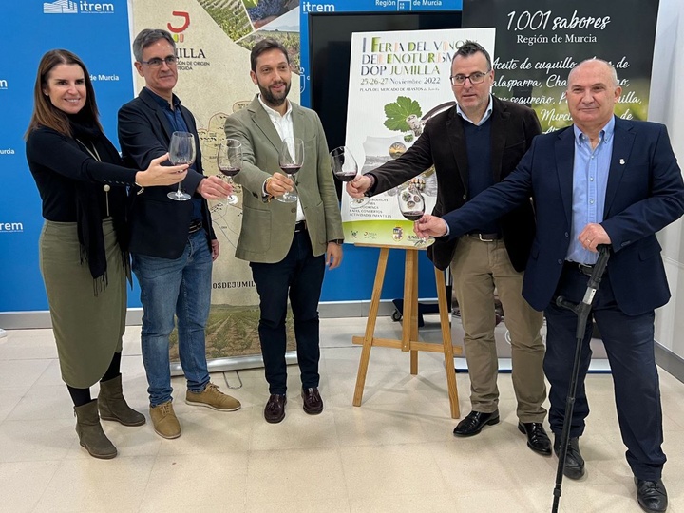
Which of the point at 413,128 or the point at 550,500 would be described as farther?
the point at 413,128

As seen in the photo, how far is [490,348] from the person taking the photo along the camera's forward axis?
10.00 ft

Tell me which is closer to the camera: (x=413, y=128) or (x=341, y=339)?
(x=413, y=128)

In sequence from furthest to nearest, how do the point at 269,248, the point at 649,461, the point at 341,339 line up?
the point at 341,339 → the point at 269,248 → the point at 649,461

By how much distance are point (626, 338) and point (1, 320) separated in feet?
14.6

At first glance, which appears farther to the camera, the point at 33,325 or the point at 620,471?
the point at 33,325

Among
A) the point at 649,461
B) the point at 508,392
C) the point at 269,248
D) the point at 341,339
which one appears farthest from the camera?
the point at 341,339

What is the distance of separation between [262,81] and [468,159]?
1.04m

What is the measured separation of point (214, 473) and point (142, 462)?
378 millimetres

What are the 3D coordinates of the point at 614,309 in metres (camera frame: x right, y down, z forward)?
(1.08, 0.21, 2.41)

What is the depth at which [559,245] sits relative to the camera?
2.44m

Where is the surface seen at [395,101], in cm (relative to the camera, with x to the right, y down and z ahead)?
(30, -88, 344)

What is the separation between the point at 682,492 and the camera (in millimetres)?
2574

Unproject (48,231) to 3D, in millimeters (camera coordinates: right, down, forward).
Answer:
(-1280, -110, 2656)

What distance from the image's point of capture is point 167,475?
109 inches

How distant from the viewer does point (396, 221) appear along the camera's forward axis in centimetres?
347

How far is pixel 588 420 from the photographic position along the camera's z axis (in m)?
3.22

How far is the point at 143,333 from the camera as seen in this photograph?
10.1 ft

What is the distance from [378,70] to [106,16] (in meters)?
2.19

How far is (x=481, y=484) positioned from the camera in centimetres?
265

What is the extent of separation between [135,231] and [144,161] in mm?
346

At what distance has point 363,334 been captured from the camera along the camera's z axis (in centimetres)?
458

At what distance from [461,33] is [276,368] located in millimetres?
2115
